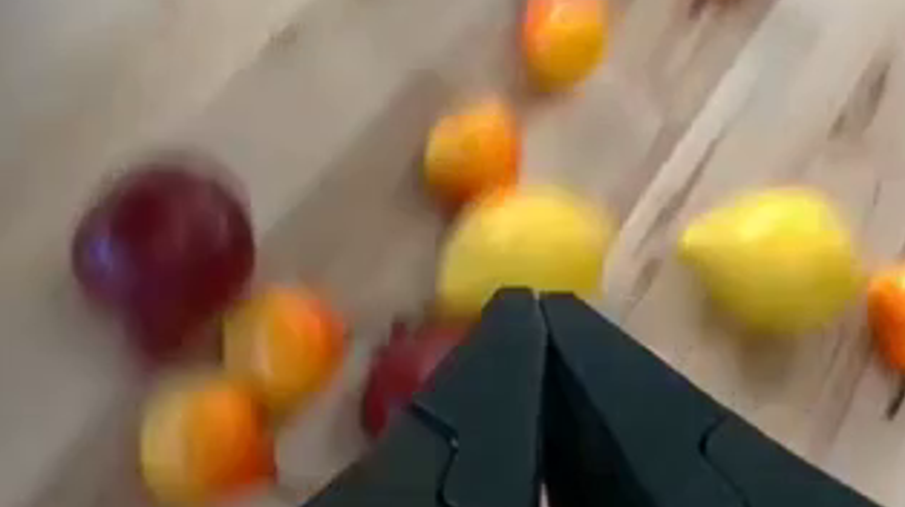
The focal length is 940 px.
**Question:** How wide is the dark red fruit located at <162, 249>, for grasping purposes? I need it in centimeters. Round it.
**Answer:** 4 centimeters

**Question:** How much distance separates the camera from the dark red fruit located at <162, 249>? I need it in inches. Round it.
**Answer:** 9 inches

